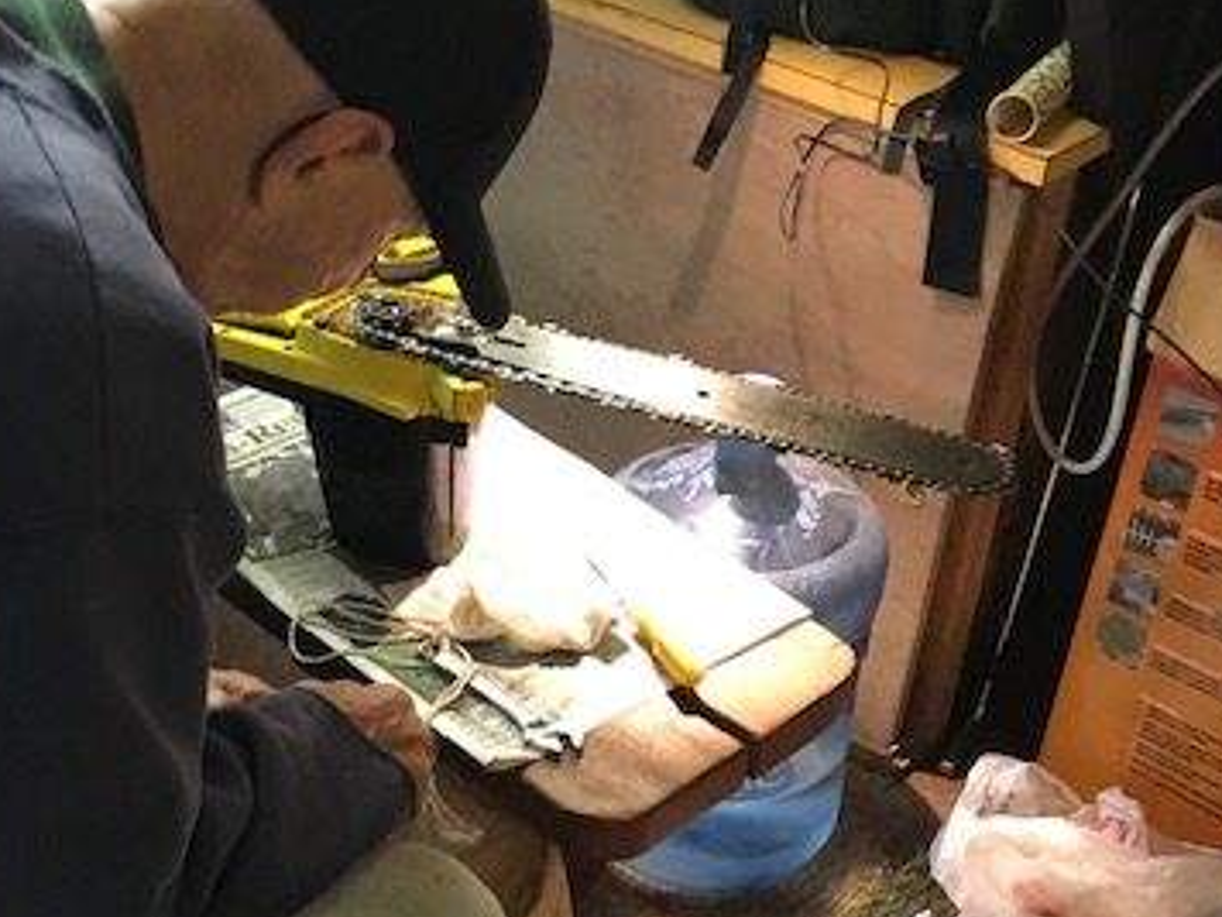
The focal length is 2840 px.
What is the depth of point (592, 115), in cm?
239.7
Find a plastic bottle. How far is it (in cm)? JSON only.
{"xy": [815, 571], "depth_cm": 234.1}
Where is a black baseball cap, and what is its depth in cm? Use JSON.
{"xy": [403, 12], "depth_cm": 160.9}
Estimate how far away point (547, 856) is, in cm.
187.0
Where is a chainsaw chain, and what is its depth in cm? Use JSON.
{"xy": [688, 396], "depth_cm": 203.4}
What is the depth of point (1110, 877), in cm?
231.2
